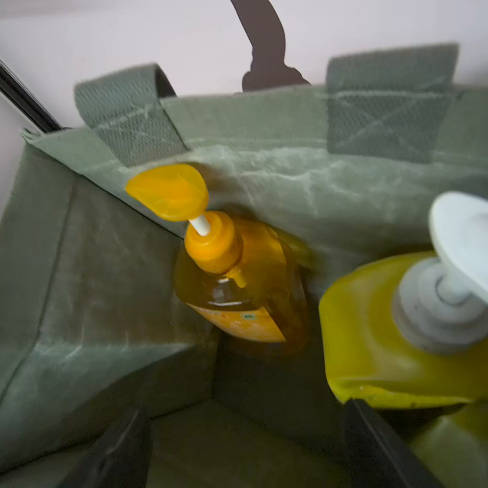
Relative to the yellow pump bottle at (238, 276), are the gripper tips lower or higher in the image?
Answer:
lower
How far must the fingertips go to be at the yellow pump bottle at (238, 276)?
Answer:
4.6 in
